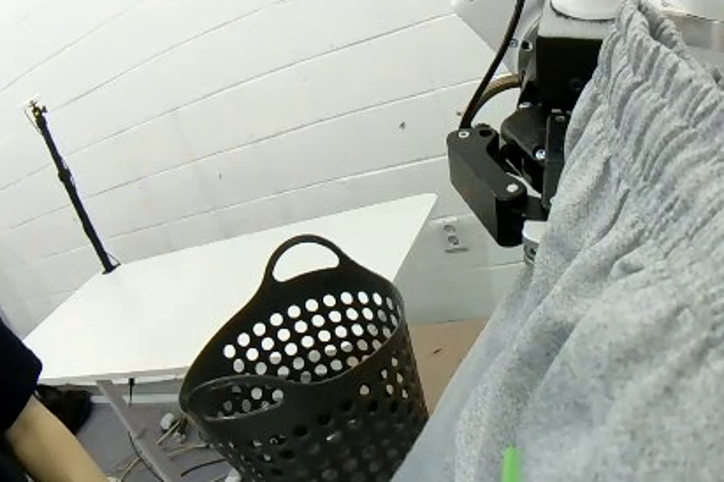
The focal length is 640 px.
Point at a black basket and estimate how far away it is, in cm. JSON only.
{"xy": [303, 389], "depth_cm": 49.8}
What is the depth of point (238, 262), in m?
1.466
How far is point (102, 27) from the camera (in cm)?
193.9
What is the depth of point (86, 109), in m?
2.133
